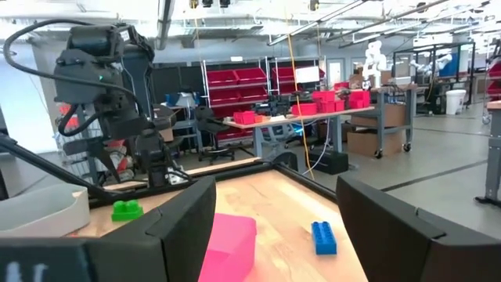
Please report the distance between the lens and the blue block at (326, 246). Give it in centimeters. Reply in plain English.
The blue block at (326, 246) lies at roughly 39 cm from the camera.
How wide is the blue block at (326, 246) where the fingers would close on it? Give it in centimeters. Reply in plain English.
Edge to edge, the blue block at (326, 246) spans 3 cm.
